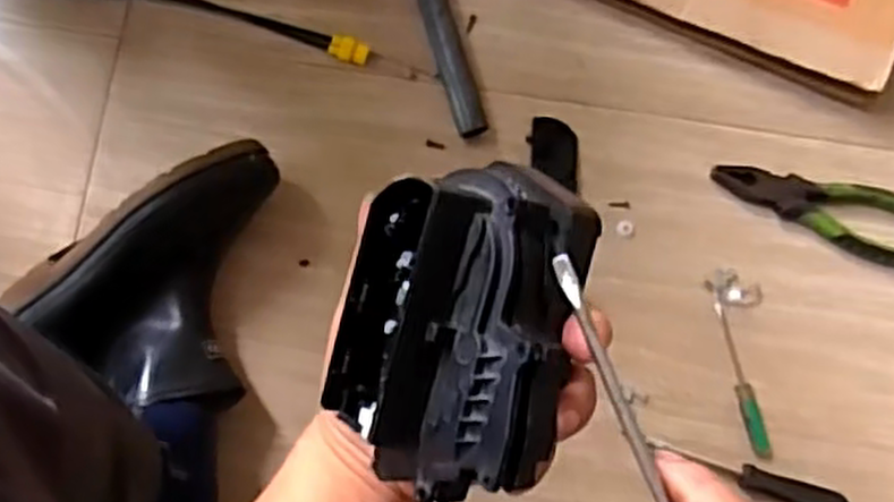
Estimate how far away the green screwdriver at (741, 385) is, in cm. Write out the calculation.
Edge pixels: (718, 302), (765, 460)
Physical size across the view ≈ 13.2 cm
Apparent size = √((765 − 718)² + (460 − 302)²) = 165 px
Focal length ≈ 900 px
Depth = focal length × physical size / apparent size = 900 × 13.2 / 165 = 72.0 cm
